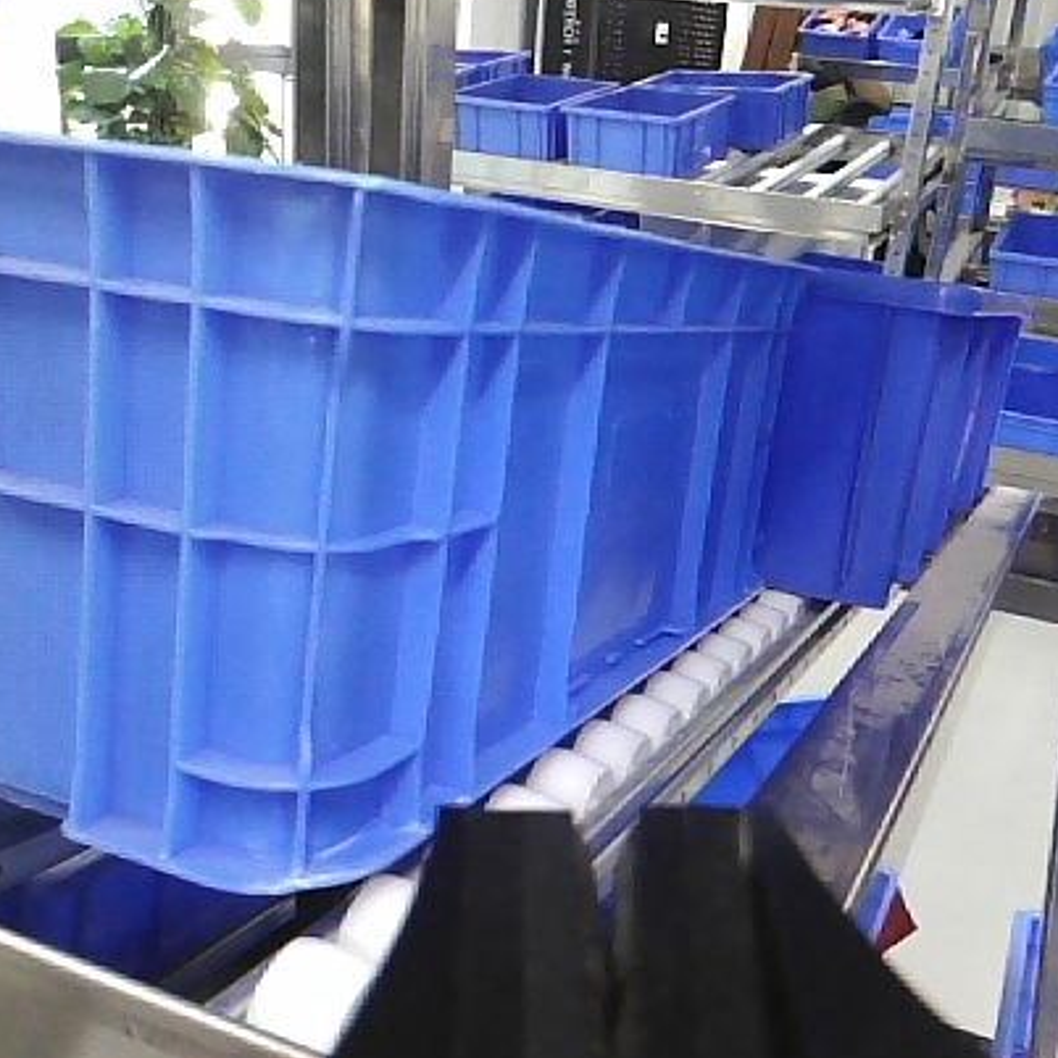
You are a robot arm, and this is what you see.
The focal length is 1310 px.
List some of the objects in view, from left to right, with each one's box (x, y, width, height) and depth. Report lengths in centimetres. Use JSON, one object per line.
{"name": "blue plastic bin", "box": [563, 87, 171, 89], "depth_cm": 269.6}
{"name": "blue plastic bin", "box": [758, 255, 266, 350], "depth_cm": 65.8}

